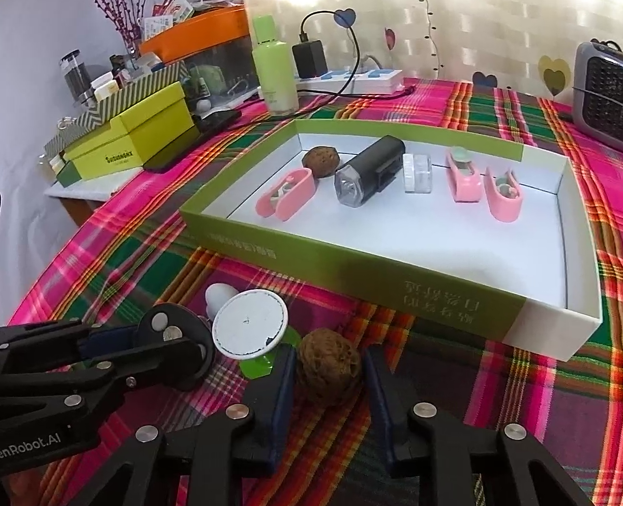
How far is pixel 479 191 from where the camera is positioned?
176 mm

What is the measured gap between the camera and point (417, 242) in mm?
173

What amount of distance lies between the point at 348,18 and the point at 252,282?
58.0 cm

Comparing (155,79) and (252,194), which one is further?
(155,79)

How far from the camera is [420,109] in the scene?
33.0cm

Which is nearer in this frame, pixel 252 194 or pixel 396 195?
pixel 396 195

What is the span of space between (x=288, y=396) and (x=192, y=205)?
0.15 m

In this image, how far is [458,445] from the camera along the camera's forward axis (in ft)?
0.19

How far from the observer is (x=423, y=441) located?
2.54 inches

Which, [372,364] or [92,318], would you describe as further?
[92,318]

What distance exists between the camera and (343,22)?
0.48m

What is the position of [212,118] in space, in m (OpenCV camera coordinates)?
(-0.159, -0.216, 0.432)

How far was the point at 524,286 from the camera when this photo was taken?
5.23 inches

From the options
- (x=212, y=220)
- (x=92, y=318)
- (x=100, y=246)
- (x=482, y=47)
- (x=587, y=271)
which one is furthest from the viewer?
(x=482, y=47)

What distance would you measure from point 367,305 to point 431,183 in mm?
105

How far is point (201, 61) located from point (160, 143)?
0.22 m

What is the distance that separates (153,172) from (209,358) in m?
0.33

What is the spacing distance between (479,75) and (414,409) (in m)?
0.55

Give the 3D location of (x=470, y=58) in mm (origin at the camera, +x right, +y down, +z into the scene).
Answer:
(269, -348, 396)

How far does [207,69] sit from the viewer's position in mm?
525

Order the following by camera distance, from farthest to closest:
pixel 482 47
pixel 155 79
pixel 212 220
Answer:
pixel 155 79, pixel 482 47, pixel 212 220

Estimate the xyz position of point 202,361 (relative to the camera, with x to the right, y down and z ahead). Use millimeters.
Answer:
(-54, 52, 136)

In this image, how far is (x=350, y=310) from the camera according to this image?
0.493 ft
